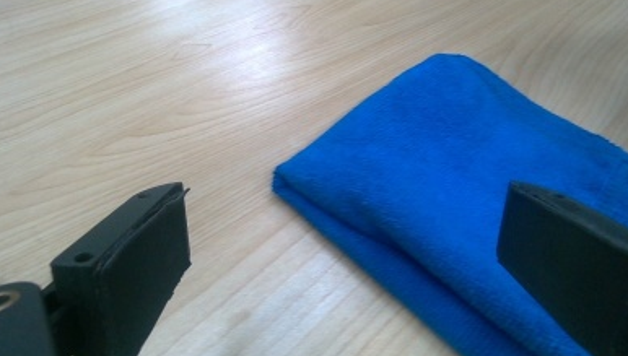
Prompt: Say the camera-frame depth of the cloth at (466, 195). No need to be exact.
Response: 0.17 meters

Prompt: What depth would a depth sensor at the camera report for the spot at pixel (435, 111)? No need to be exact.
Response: 0.20 meters

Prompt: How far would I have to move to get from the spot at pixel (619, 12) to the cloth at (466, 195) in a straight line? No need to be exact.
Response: 0.32 meters

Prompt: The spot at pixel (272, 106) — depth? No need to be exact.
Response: 0.23 meters

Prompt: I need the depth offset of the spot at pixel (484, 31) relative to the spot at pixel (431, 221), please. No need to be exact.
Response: 0.15 meters

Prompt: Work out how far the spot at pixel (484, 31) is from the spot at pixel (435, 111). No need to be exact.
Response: 0.15 meters

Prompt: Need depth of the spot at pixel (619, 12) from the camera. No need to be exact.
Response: 0.34 meters

